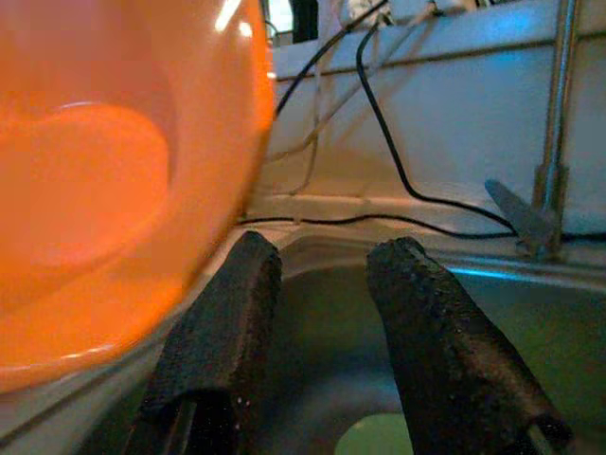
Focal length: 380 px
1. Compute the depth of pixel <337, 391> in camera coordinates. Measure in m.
~0.419 m
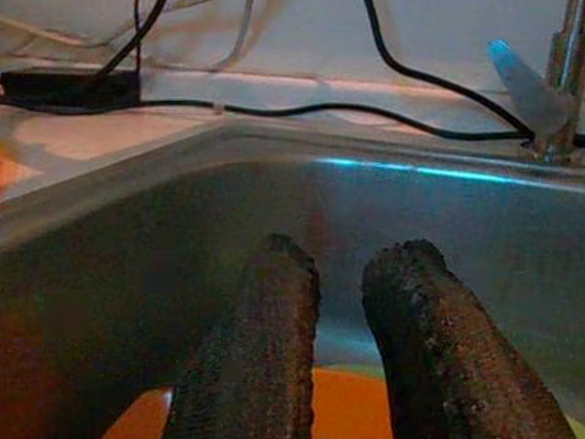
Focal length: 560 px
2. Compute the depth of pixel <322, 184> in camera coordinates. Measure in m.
~0.415 m
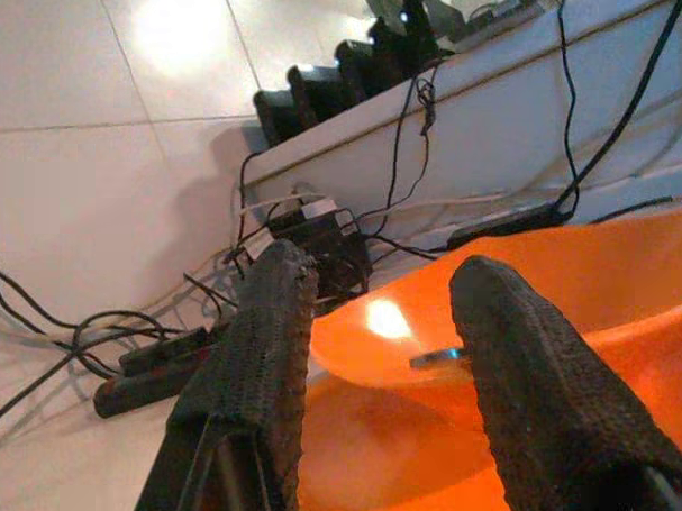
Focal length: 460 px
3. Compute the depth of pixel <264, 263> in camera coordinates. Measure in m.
~0.095 m
